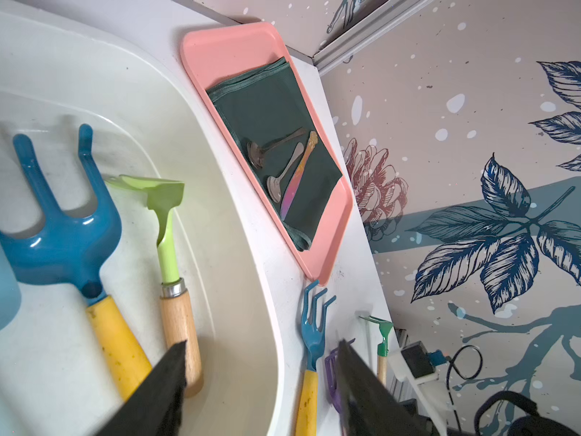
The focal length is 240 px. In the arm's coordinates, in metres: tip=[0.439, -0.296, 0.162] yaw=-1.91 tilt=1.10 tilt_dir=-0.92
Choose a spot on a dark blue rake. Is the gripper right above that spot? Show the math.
Dark blue rake: at (68, 233)
Going straight down, the gripper lands at: (134, 336)
Offset right in the picture ≈ -0.050 m
Offset up in the picture ≈ 0.062 m
Picture right, in the arm's axes = (cos(yaw), sin(yaw)) = (cos(-1.91), sin(-1.91)) = (-0.333, -0.943)
Picture up, in the arm's axes = (-sin(yaw), cos(yaw)) = (0.943, -0.333)
Move = offset right × picture right + offset up × picture up = -0.050 × (-0.333, -0.943) + 0.062 × (0.943, -0.333) = (0.075, 0.027) m
Target = tip + move = (0.439, -0.296) + (0.075, 0.027) = (0.514, -0.269) m
Length of the move = √(0.075² + 0.027²) = 0.080 m
Lined up (within 0.02 m)? 0.080 ≥ 0.02, so no
